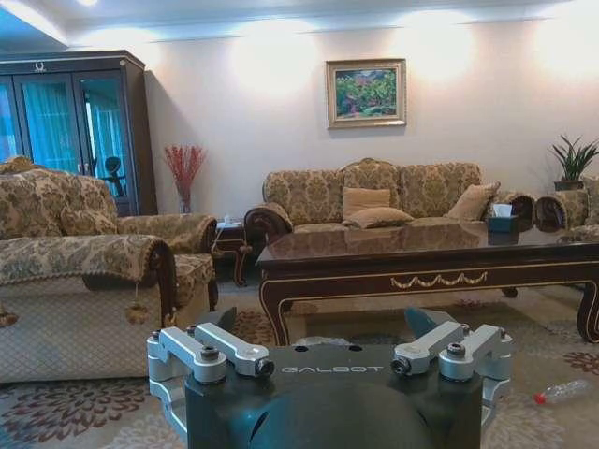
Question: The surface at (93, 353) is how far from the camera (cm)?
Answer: Roughly 158.0 centimeters.

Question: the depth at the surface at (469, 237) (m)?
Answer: Roughly 1.989 meters.

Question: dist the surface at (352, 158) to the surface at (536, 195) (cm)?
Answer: Roughly 194.3 centimeters.

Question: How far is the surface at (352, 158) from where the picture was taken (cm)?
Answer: Roughly 377.8 centimeters.

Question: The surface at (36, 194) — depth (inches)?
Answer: Roughly 67.3 inches.

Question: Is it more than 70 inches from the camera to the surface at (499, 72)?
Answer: Yes.

